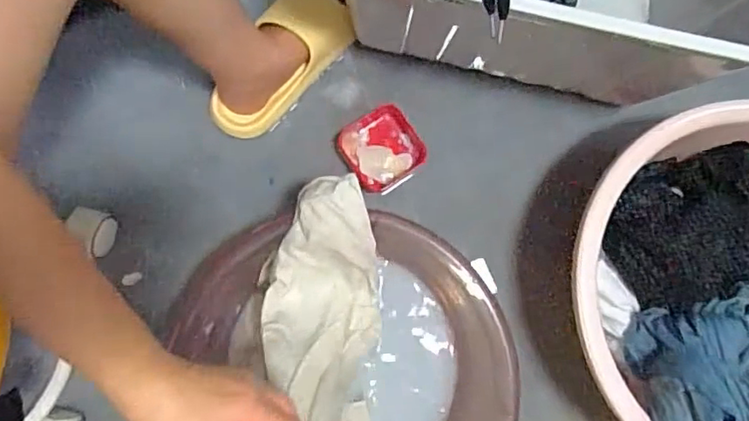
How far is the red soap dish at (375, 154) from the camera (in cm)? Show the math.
Opposite edges: (359, 118), (403, 181)
True size ≈ 9.8 cm
Size in the image = √((403 - 359)² + (181 - 118)²) = 77 px
Focal length ≈ 580 px
Depth = focal length × true size / size in the image = 580 × 9.8 / 77 = 73.8 cm
